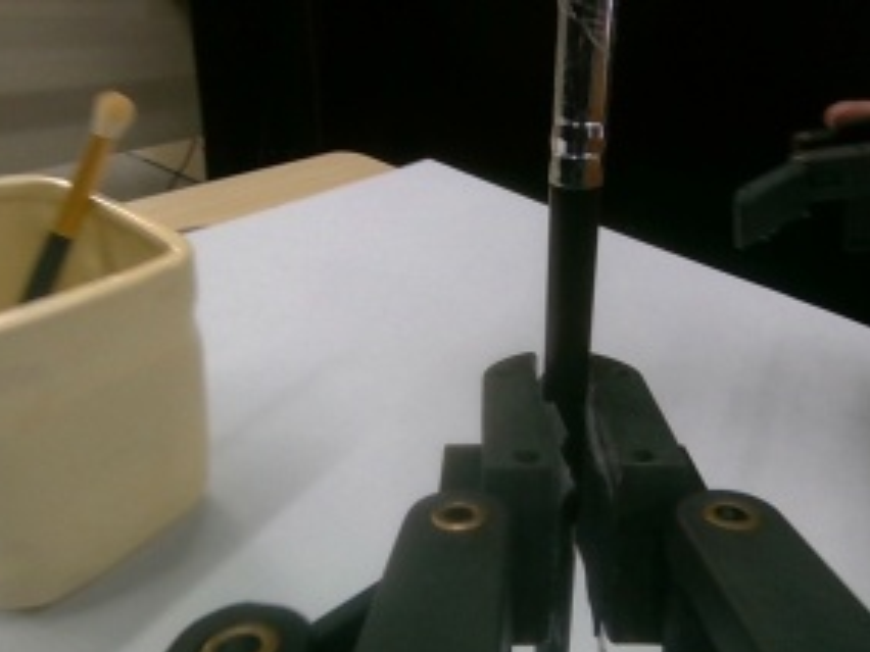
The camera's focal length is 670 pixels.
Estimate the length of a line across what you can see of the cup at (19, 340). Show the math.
Actual size ≈ 13.7 cm
Endpoints: (9, 179), (36, 604)
Apparent size = √((36 − 9)² + (604 − 179)²) = 426 px
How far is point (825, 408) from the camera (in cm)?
40.4
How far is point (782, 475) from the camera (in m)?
0.345
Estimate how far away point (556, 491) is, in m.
0.078
